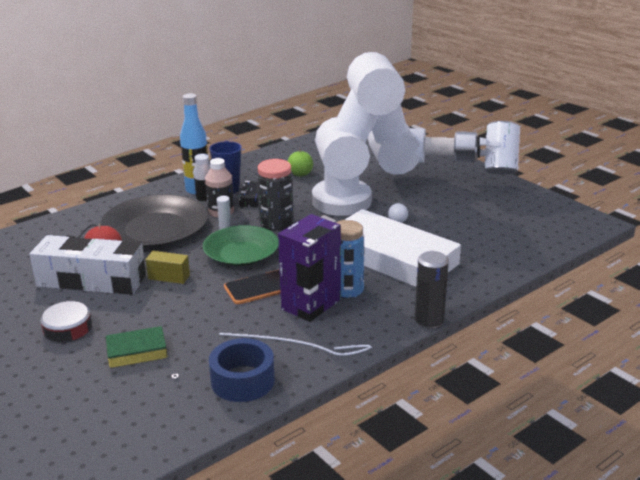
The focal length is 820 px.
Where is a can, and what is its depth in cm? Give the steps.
Pixel: (66, 322)
Edge pixels: (42, 327), (90, 316)
Size in pixels = √((90 − 42)² + (327 − 316)²) = 49 px
Actual size ≈ 8.1 cm
Depth = focal length × actual size ÷ size in pixels = 820 × 8.1 ÷ 49 = 135.6 cm
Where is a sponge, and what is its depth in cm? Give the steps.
Pixel: (136, 346)
Edge pixels: (107, 351), (164, 342)
Size in pixels = √((164 − 107)² + (351 − 342)²) = 58 px
Actual size ≈ 9.3 cm
Depth = focal length × actual size ÷ size in pixels = 820 × 9.3 ÷ 58 = 131.5 cm
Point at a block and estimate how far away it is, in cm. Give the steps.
Pixel: (168, 267)
Edge pixels: (146, 264), (189, 270)
Size in pixels = √((189 − 146)² + (270 − 264)²) = 43 px
Actual size ≈ 8.3 cm
Depth = focal length × actual size ÷ size in pixels = 820 × 8.3 ÷ 43 = 158.3 cm
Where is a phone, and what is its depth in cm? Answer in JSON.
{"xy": [254, 287], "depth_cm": 156.8}
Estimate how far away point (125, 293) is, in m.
1.565
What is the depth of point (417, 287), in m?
1.436
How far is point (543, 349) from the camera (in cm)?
284.0
